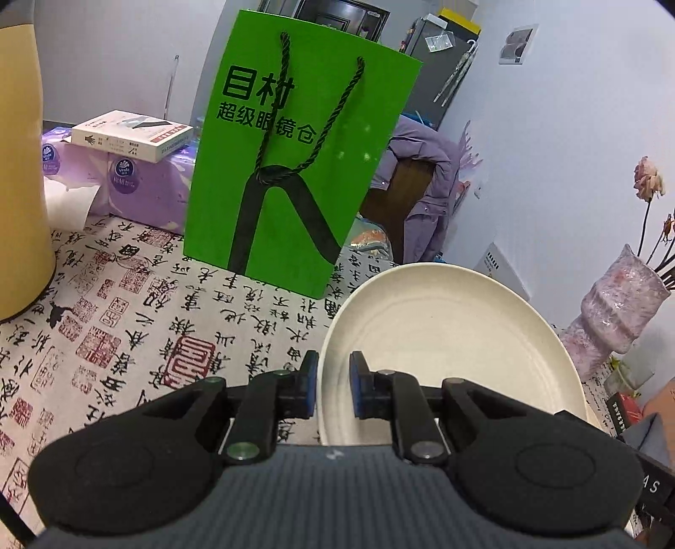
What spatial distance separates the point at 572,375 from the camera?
176 mm

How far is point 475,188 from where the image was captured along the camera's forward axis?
169.4cm

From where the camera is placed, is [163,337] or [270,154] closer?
[163,337]

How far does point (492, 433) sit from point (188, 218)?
33.5cm

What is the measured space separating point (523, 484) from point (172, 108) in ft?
9.194

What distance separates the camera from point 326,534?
1.49 inches

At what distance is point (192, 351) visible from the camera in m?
0.250

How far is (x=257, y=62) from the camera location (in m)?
0.222

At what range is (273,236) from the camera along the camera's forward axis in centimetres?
32.2

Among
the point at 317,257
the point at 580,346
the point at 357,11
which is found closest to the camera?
the point at 317,257

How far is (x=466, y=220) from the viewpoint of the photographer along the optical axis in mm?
1711

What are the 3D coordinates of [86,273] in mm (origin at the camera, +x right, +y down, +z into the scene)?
(-261, -8, 254)

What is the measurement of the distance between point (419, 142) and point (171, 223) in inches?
32.02

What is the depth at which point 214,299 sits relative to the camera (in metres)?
0.300

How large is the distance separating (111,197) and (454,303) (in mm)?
403

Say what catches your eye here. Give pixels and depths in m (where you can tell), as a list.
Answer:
- yellow jug (21, 169)
- green paper bag (295, 169): 0.254 m
- cream plate (447, 338): 0.206 m

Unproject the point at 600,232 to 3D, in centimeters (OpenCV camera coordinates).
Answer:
(89.7, -16.4, 77.9)

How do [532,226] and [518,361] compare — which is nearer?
[518,361]
